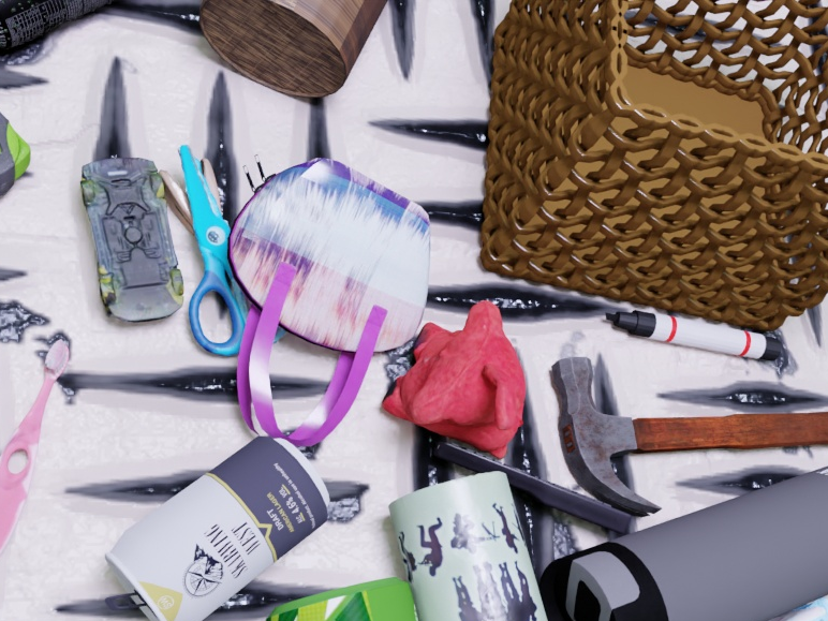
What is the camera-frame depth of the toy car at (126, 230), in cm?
60.3
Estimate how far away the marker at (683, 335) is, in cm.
73.9
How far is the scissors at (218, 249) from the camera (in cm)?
61.7
